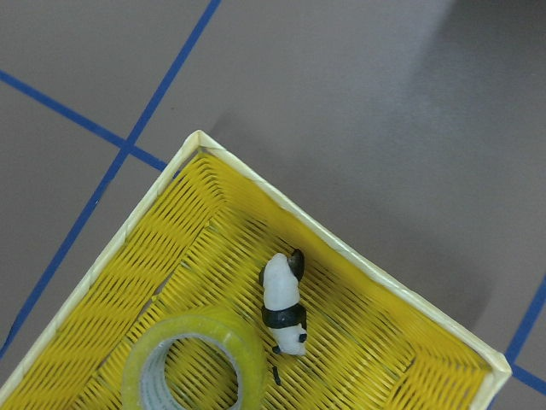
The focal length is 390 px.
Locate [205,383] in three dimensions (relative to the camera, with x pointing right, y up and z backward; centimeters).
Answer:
(-6.2, -16.4, -35.9)

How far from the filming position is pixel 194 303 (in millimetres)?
368

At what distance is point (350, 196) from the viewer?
1.213ft

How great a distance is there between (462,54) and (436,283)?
0.720 feet

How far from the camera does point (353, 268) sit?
300mm

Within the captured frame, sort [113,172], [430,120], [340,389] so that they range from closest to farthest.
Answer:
1. [340,389]
2. [430,120]
3. [113,172]

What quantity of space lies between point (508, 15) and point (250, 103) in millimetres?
263

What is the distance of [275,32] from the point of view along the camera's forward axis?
15.74 inches

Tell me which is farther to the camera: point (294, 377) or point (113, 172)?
point (113, 172)

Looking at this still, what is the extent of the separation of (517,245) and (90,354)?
1.287 ft

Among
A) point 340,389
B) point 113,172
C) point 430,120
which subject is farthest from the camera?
point 113,172

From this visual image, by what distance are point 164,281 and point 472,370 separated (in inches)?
10.55

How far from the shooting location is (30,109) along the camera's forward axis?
16.35 inches

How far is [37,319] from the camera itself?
1.257ft

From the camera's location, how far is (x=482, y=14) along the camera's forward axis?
0.381 meters

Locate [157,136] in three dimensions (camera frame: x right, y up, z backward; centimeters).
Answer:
(-11.7, 6.8, -39.7)

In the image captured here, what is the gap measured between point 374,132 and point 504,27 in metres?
0.161

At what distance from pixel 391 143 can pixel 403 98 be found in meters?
0.046

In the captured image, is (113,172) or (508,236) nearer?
(508,236)

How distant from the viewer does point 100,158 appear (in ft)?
1.312

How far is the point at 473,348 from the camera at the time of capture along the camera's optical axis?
0.271 metres

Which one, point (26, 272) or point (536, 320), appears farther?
point (26, 272)

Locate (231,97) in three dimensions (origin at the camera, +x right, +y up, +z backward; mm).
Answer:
(-42, 106, -395)
